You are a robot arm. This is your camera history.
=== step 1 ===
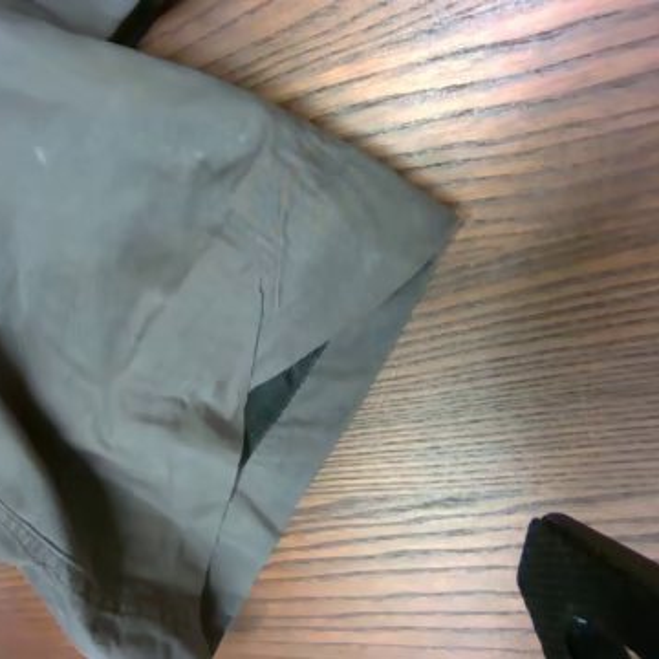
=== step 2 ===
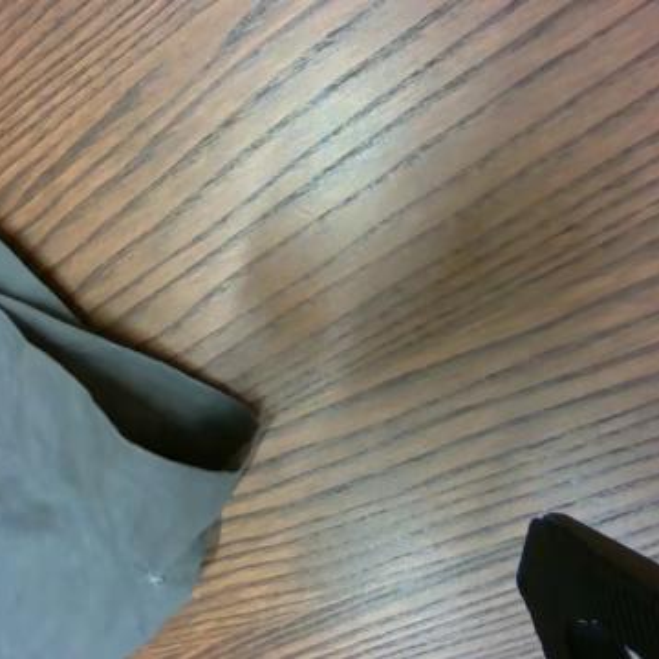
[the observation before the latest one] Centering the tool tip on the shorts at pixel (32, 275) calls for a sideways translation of 92 mm left.
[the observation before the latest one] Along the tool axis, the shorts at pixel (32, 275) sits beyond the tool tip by 167 mm.
